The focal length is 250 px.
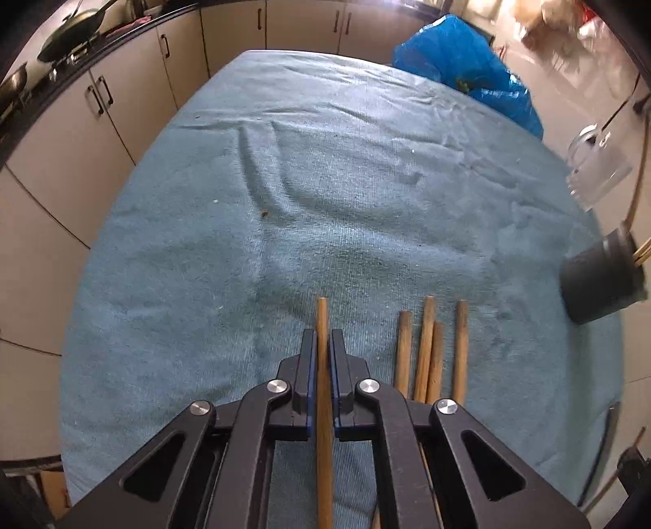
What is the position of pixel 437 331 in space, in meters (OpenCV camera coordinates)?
(0.070, 0.036, 0.139)

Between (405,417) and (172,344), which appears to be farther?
(172,344)

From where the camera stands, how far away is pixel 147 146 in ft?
2.57

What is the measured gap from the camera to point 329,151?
7.31 inches

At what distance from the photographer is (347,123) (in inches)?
8.05

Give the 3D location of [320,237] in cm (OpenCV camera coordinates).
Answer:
(-0.2, -2.2, 15.5)

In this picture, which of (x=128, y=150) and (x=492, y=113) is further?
(x=128, y=150)

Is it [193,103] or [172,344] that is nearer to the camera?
[172,344]

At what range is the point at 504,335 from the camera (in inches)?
5.75

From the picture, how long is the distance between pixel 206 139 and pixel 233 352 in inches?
6.94

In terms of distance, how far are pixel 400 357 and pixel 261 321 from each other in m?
0.08

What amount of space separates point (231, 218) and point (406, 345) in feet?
0.44

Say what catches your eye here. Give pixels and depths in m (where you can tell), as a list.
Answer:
- blue towel (325, 183): 0.172 m
- blue plastic bag (459, 69)
- wooden chopstick (323, 317): 0.132 m

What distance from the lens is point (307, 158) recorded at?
0.18 meters

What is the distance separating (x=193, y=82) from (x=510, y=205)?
4.841 ft

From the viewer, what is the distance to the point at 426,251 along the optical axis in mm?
162

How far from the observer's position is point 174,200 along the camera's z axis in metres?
0.15

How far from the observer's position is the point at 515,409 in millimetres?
125
